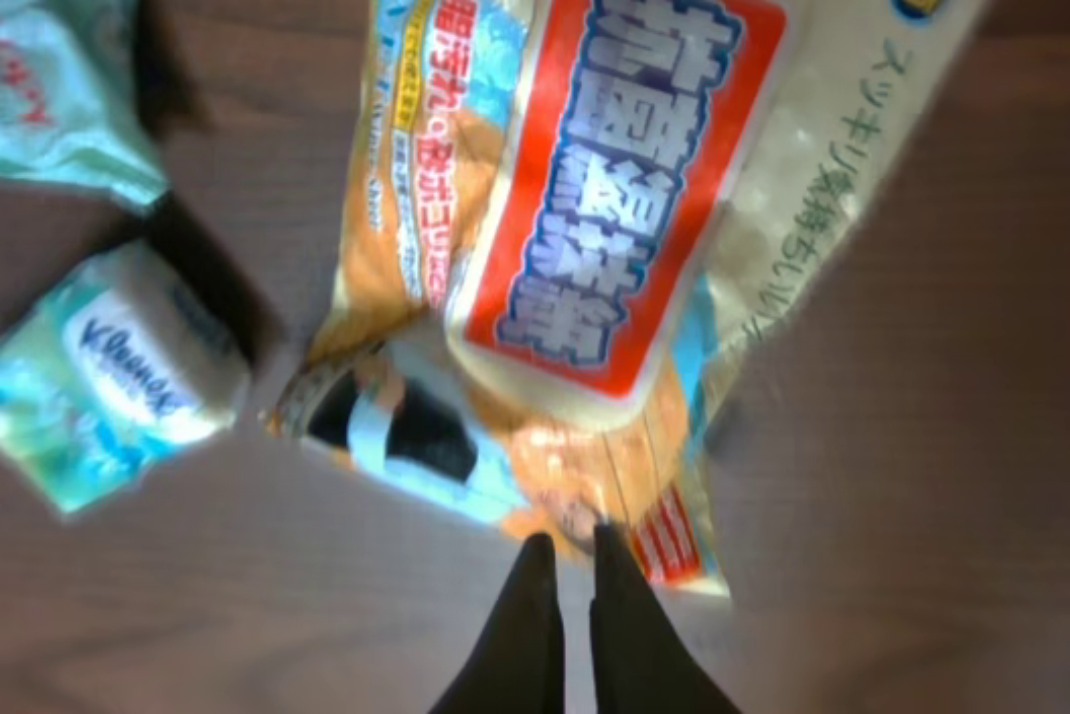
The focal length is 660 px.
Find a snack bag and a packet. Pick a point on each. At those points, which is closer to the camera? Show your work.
Snack bag: at (629, 145), depth ≈ 12.9 cm
Packet: at (110, 382), depth ≈ 16.7 cm
Depths: 12.9 < 16.7
Answer: snack bag
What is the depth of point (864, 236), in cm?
17.6
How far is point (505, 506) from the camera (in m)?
0.152
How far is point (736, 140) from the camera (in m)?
0.127
